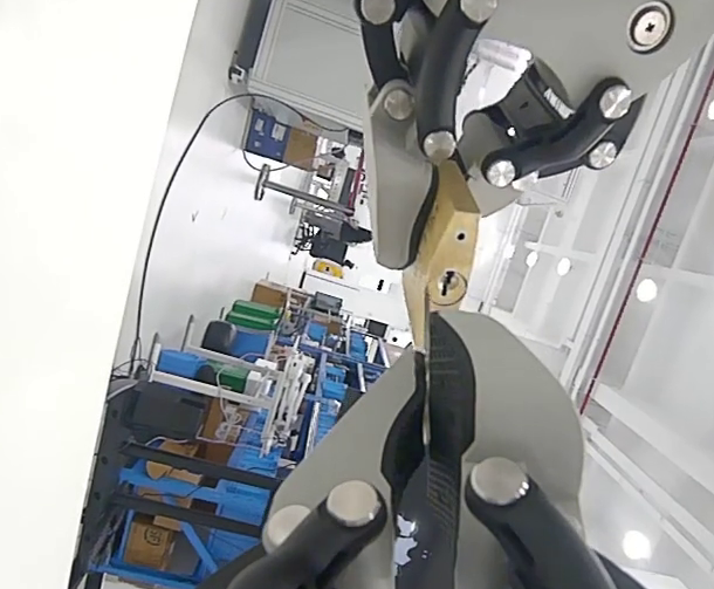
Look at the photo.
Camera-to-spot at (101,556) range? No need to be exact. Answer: Approx. 9 ft
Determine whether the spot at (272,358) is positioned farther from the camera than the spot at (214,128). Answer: Yes
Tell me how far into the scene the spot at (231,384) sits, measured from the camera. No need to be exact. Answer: Approx. 12 ft
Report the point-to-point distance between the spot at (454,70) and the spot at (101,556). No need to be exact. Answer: Approx. 10 ft
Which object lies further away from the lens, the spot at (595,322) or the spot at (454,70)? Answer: The spot at (595,322)
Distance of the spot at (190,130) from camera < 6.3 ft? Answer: No
